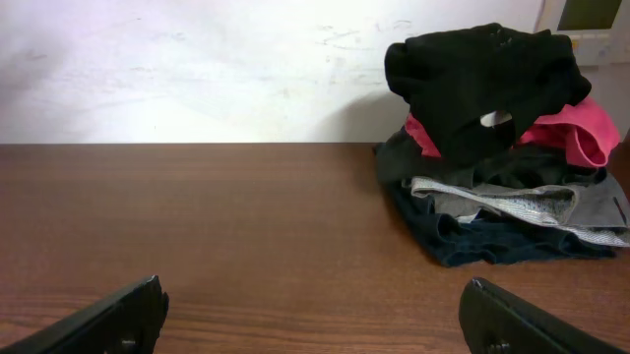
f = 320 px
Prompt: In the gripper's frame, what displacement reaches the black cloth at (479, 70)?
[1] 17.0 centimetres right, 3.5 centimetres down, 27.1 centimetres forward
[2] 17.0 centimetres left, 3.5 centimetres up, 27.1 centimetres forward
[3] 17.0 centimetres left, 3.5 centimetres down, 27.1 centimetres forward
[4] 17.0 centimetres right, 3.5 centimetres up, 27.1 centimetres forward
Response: 4

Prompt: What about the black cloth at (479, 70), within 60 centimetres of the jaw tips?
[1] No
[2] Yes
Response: 2

